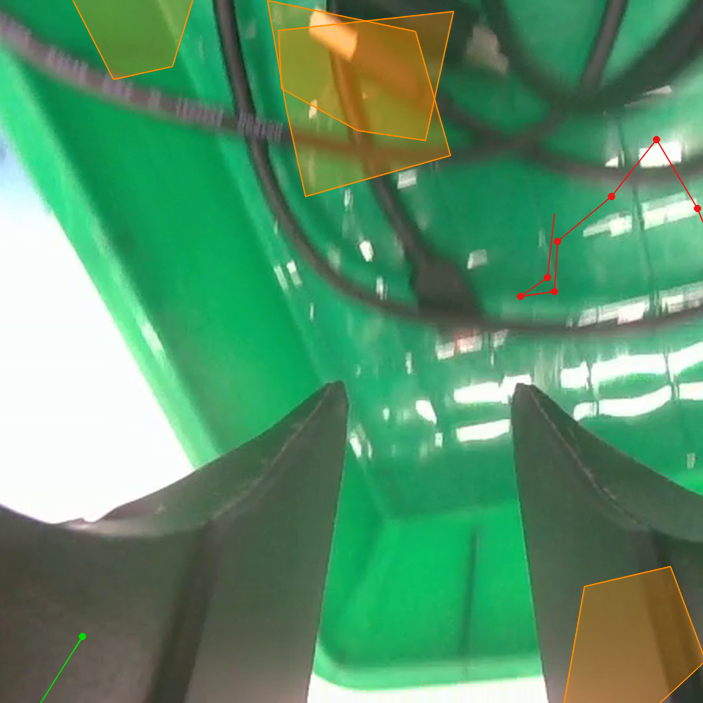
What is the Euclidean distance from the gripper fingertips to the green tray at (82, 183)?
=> About 92 mm from the green tray at (82, 183).
